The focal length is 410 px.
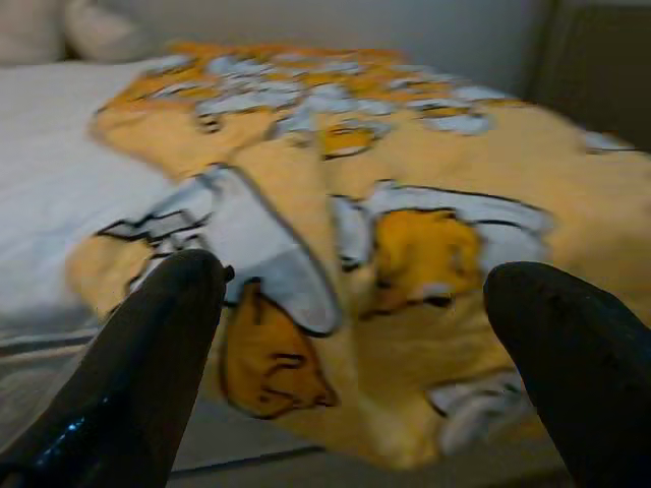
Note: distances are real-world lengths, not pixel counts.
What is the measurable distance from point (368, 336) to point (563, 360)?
355 millimetres

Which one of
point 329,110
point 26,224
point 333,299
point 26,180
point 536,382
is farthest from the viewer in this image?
point 329,110

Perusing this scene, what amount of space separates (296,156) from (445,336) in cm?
24.8

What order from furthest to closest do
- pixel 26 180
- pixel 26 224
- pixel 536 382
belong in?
pixel 26 180 > pixel 26 224 > pixel 536 382

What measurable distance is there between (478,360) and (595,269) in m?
0.17

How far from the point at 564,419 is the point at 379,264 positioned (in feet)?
1.06

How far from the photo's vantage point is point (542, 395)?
81 mm

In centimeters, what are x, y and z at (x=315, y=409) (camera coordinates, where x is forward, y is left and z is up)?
(39.8, 1.0, -16.2)

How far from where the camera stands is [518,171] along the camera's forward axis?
539 mm

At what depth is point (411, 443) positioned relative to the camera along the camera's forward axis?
0.47 m

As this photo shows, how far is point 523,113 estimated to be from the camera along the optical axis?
0.75 m

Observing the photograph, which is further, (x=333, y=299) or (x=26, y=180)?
(x=26, y=180)

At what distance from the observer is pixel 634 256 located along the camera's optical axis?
0.49 metres

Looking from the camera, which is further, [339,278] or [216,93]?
[216,93]

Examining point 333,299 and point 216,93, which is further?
point 216,93

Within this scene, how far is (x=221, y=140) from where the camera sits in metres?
0.55

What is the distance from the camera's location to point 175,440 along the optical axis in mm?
72

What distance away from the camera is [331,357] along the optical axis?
1.204ft

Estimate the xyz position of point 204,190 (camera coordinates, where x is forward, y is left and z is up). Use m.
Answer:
(0.422, 0.124, 0.052)

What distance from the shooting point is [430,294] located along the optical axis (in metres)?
0.42

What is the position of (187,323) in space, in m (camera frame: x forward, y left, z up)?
(0.077, 0.026, -0.015)

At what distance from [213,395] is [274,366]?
0.06 meters

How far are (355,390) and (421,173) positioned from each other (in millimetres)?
278
